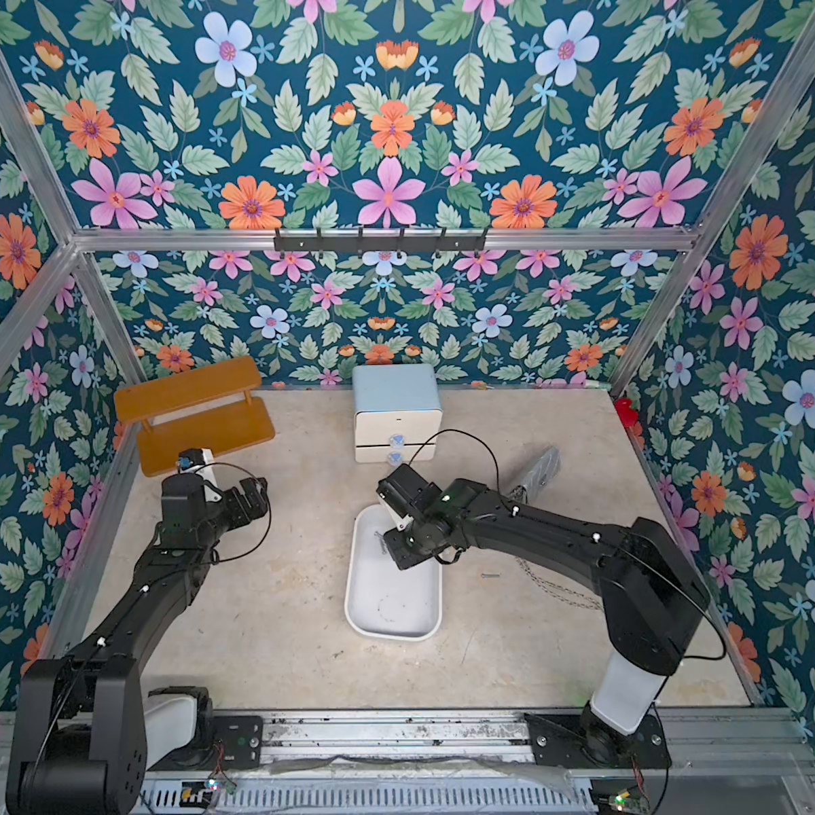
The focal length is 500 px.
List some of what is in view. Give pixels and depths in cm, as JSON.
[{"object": "orange wooden shelf", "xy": [248, 422], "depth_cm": 116.1}, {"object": "black hook rail", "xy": [319, 242], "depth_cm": 93.3}, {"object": "red strawberry toy", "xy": [628, 415], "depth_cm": 119.5}]
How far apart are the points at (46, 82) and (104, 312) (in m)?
0.416
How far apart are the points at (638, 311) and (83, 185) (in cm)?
114.1
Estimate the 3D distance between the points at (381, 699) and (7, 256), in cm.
93.7
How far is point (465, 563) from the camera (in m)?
0.931
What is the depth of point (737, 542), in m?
0.893
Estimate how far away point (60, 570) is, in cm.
95.1
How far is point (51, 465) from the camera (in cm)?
93.1
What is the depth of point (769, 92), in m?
0.775
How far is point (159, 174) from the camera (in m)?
0.870
